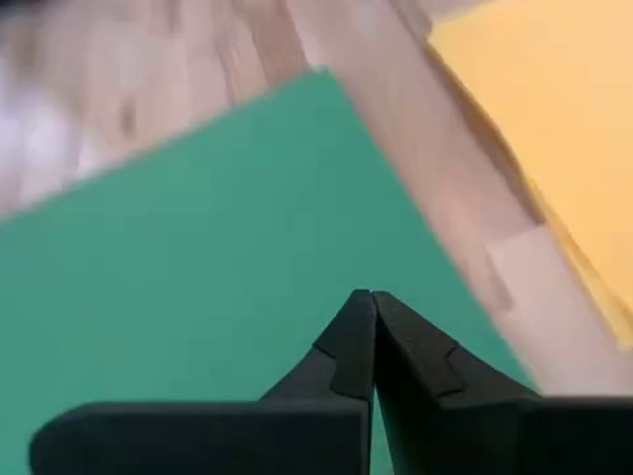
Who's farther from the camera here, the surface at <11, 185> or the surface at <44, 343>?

The surface at <11, 185>

